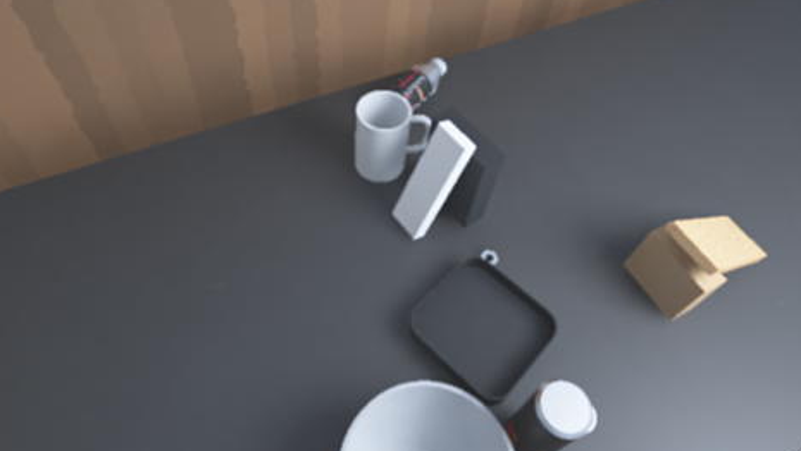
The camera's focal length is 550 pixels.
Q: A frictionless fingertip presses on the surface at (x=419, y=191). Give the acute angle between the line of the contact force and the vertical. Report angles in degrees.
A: 69
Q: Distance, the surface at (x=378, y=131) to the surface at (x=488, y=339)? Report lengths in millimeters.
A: 296
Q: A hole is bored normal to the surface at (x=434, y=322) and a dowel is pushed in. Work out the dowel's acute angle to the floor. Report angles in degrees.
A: 90
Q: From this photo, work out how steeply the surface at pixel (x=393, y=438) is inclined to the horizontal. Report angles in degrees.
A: 49
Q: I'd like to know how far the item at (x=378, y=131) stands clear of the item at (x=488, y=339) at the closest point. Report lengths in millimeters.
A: 170
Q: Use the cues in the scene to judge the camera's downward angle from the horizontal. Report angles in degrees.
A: 58
